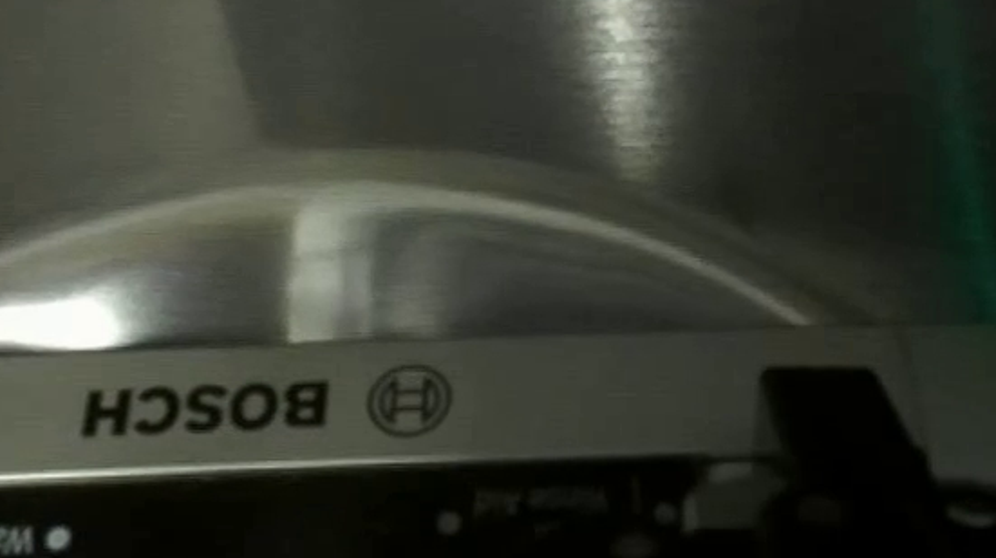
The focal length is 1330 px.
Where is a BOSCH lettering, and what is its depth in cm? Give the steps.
Position in the image: (158, 409)
Edge pixels: (83, 413), (326, 403)
Size in the image = √((326 - 83)² + (413 - 403)²) = 243 px
True size ≈ 3.3 cm
Depth = focal length · true size / size in the image = 1330 · 3.3 / 243 = 18.1 cm
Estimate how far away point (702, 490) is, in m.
0.174
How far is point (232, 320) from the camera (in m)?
0.209
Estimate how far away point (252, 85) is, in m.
0.246
